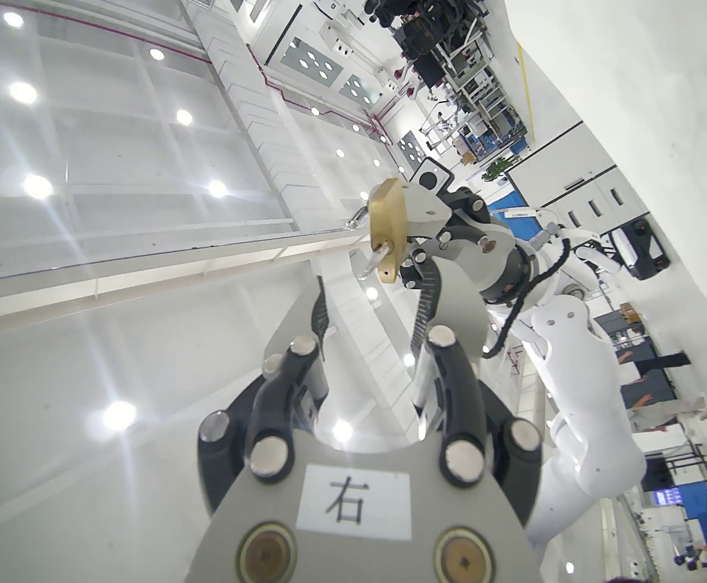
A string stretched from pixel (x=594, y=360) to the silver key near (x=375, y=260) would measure 0.325 m.
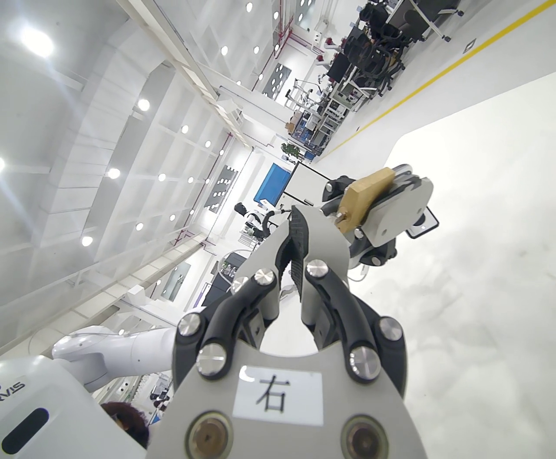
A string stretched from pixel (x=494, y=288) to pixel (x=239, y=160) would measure 7.499 m.
